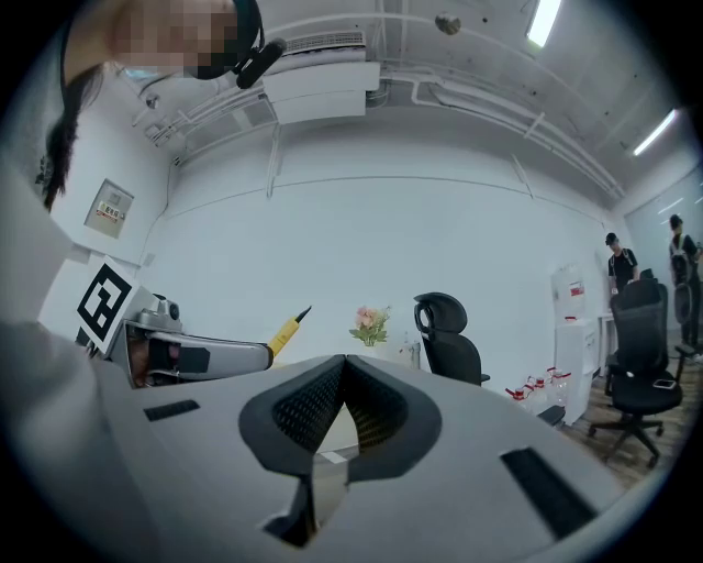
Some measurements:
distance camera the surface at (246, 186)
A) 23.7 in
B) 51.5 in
B
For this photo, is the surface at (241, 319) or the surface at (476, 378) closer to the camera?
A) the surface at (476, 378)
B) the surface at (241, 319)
A
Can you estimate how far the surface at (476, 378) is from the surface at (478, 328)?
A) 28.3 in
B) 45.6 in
A
